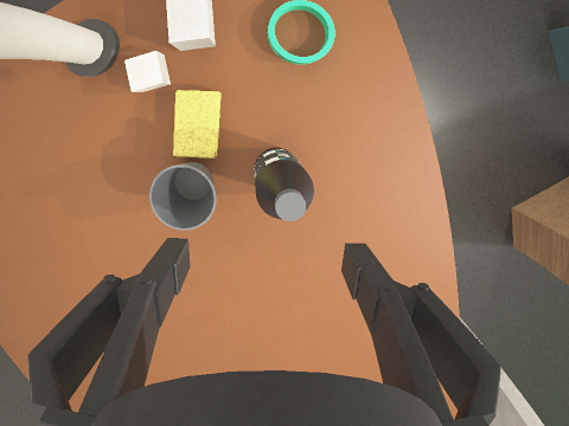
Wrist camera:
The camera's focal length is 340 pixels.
ok so the bottle @ 280,182 and pixel 185,352, which one is further away from the camera in this shot
pixel 185,352

Depth estimate for the block @ 147,71, please. Report lengths in cm. Digits only.
40.0

Estimate the depth separation of pixel 410,50 relative to the cup @ 183,195. Report lengths in cm. Digits only.
62.7

Please report the distance between the lens and the sponge @ 197,123. Report lengths in cm. Digits only.
44.1

